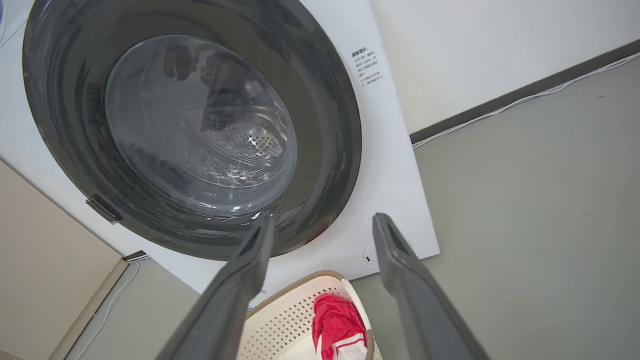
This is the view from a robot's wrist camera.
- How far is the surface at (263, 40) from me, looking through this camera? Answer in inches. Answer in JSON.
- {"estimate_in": 10.7}
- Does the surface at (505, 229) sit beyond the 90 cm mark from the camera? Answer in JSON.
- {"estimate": false}
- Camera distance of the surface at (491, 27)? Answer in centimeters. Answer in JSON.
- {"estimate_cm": 67.0}
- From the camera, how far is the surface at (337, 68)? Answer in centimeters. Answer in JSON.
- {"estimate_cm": 28.6}
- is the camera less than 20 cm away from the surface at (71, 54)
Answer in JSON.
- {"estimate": false}
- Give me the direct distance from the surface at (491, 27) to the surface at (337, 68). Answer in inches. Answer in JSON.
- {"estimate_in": 26.9}
